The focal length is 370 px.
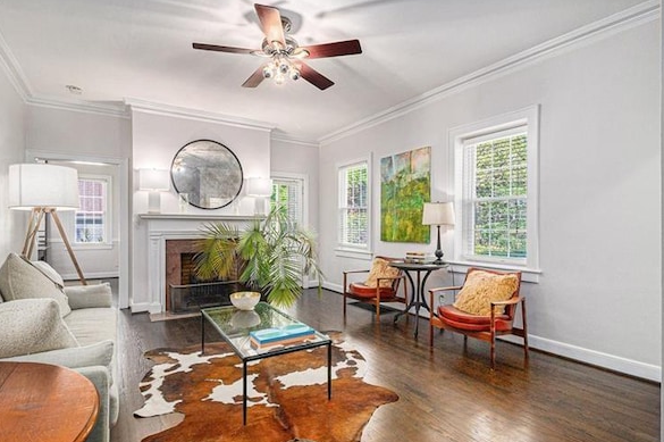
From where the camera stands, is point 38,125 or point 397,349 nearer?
point 397,349

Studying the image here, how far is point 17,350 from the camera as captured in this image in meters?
1.50

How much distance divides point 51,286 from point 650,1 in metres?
4.83

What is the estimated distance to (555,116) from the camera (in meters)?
3.38

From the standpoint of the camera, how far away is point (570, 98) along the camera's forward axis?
3280 mm

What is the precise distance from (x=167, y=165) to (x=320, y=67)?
8.68 ft

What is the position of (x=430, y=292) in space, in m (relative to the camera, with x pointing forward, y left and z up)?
(3.55, -0.94, -0.68)

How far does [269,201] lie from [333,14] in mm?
3679

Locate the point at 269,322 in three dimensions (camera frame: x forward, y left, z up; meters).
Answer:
(2.88, 0.48, -0.78)

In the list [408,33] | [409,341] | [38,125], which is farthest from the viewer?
[38,125]

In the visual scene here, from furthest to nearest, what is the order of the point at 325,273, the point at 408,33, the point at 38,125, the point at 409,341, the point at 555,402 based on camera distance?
the point at 325,273 → the point at 38,125 → the point at 409,341 → the point at 408,33 → the point at 555,402

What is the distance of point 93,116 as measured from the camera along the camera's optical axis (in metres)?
5.11

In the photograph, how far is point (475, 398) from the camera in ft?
8.33

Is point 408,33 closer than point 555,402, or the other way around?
point 555,402

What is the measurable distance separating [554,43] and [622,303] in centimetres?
228

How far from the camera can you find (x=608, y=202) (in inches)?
119

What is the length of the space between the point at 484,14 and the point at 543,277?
7.73ft

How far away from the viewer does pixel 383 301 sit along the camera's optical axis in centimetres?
464

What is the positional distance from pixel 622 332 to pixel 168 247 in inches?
197

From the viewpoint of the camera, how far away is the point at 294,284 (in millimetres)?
3674

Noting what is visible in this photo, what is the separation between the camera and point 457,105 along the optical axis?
14.0ft

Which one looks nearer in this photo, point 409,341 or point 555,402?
point 555,402

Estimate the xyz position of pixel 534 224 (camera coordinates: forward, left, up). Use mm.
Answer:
(3540, -1921, -33)
